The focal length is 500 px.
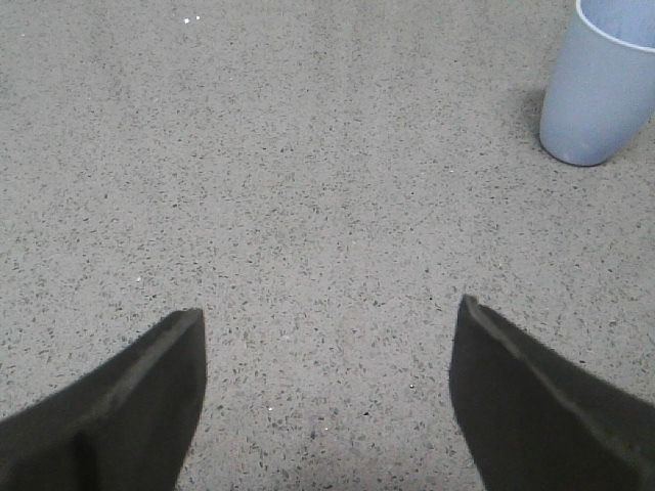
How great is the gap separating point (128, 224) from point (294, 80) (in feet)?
0.617

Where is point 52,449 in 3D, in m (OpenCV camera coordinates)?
(-0.034, 0.028, 0.062)

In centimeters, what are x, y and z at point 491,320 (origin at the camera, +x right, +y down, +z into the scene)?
(3.3, 2.0, 10.2)

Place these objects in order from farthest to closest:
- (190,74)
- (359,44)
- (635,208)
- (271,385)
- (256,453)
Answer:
(359,44)
(190,74)
(635,208)
(271,385)
(256,453)

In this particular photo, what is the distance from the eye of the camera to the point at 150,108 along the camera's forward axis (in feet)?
1.323

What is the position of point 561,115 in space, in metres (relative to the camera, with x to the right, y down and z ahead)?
(0.160, -0.074, 0.348)

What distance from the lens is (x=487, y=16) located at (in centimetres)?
49.8

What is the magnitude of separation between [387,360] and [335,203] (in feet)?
0.383

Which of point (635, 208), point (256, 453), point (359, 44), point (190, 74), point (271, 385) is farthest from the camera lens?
point (359, 44)

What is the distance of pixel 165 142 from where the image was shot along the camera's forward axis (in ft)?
1.245

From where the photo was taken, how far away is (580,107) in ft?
1.091

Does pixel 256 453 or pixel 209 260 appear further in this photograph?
pixel 209 260

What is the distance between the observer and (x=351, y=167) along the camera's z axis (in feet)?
1.205

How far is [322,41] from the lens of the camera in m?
0.467

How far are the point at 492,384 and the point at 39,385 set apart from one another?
25.5 centimetres

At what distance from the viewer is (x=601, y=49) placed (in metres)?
0.297

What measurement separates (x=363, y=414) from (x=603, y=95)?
0.795ft

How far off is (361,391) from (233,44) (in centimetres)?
33.5

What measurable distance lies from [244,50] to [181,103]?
87 millimetres

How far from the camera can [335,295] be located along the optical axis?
0.989ft

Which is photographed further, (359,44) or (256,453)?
(359,44)

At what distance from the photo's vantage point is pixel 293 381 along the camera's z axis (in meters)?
0.268

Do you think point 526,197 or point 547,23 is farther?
point 547,23
